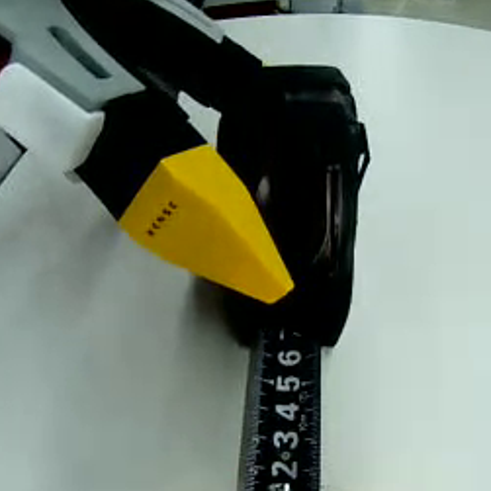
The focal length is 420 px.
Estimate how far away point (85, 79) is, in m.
0.082
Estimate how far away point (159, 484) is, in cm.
13.4
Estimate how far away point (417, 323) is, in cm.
16.2
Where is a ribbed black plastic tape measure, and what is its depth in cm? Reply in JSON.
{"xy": [282, 392], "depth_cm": 13.4}
